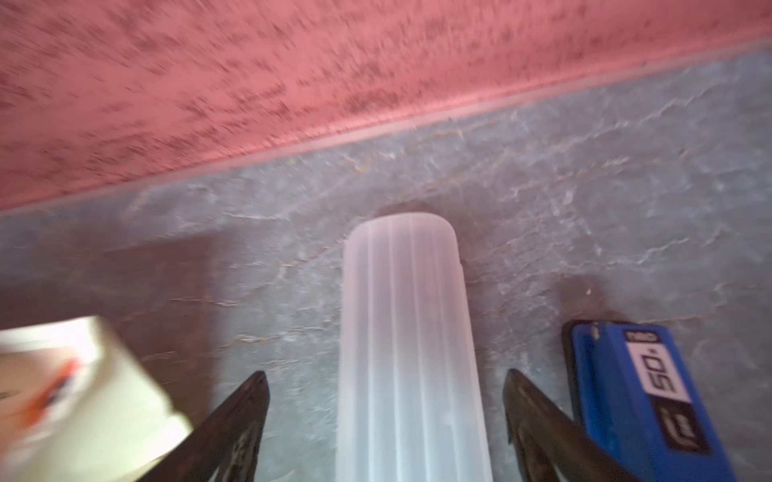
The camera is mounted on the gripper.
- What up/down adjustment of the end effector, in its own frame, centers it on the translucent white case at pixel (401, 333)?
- 2.8 centimeters down
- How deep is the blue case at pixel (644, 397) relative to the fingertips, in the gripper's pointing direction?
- 0.5 centimeters
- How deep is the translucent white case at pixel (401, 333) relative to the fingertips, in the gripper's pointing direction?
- 5.2 centimeters
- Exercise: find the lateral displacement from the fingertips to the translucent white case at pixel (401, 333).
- 1.1 centimeters right
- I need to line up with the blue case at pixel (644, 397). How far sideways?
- 10.1 centimeters right
